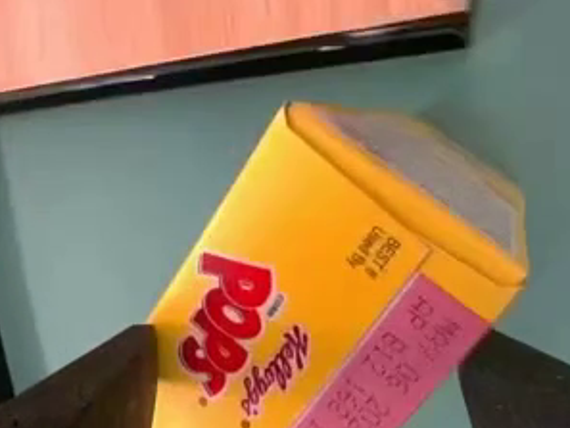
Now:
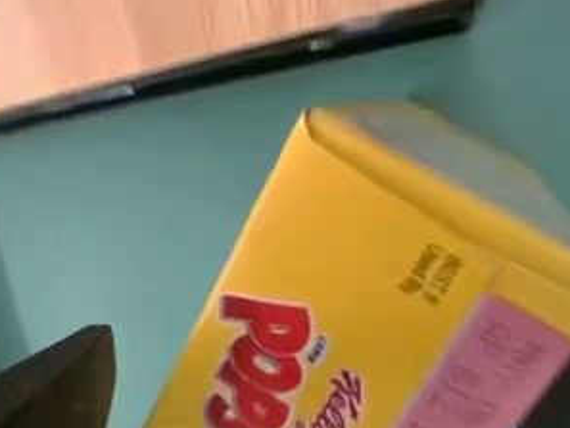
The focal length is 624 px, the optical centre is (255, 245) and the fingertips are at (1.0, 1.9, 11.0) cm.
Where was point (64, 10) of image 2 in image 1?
out of view
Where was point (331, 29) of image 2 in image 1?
[339, 36]
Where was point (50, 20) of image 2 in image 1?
[84, 8]
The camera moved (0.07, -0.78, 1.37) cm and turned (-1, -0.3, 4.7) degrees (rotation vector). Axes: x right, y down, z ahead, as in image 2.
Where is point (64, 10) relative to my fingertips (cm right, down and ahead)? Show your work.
Same point in image 1: out of view, so can't triangulate
Depth: about 17.1 cm
Right of the camera = (x - centre x) * depth / focal length = (64 - 255) * 17.1 / 624 = -5.2 cm
Down from the camera = (y - centre y) * depth / focal length = (10 - 245) * 17.1 / 624 = -6.4 cm
From the fingertips = (right, down, depth) - fingertips = (-5.2, -6.4, 17.1) - (1.0, 1.9, 11.0) = (-6.2, -8.3, 6.1) cm
Would the fingertips close on that exact spot? no
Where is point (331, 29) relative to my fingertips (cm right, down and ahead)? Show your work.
Same point in image 1: (339, 36)
Lens distortion: small
With the camera's turn undone = (339, 36) rotated by (1, 0.3, -4.7) degrees = (325, 17)
Disparity in y = 17 - 29 = -12 px
Pixels from centre = 17 - 245 = -228 px
Depth = (focal length * move down - pixels from centre * move ahead) / disparity = (624 * (-0.78) - (-228) * 1.37) / (-12) = (-486.72 - (-312.36)) / (-12) = -174.36 / (-12) = 14.5 cm
Right of the camera = (x - centre x) * depth / focal length = (331 - 255) * 14.5 / 624 = 1.8 cm
Down from the camera = (y - centre y) * depth / focal length = (29 - 245) * 14.5 / 624 = -5.0 cm
From the fingertips = (right, down, depth) - fingertips = (1.8, -5.0, 14.5) - (1.0, 1.9, 11.0) = (0.8, -6.9, 3.5) cm
Would the fingertips close on that exact spot? no
